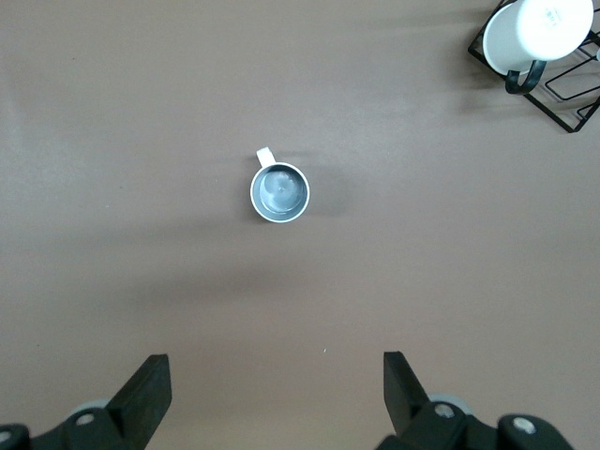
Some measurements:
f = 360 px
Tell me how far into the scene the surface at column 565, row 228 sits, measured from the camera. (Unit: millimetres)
611 mm

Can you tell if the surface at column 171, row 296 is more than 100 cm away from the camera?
no

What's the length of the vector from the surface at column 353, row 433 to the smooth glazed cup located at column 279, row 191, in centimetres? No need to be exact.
46 cm

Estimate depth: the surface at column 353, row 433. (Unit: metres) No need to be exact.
0.66 m

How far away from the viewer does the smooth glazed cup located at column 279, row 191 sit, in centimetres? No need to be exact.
58 cm

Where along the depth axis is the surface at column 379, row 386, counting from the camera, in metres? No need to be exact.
0.65 m

